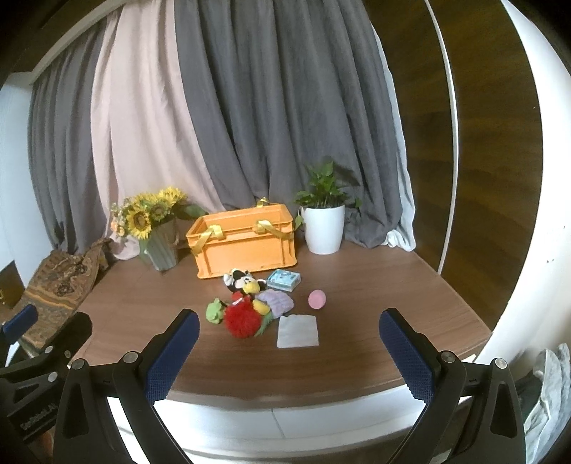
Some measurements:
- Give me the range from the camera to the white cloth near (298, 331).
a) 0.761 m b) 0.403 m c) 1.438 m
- b)
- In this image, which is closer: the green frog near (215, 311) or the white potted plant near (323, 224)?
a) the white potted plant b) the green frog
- b)
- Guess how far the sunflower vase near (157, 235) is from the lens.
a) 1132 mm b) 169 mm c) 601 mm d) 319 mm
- c)
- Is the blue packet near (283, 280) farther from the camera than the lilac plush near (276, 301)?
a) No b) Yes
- b)
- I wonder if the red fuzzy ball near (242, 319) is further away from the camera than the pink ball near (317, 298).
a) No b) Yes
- a)
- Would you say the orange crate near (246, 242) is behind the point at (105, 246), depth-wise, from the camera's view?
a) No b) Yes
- a)
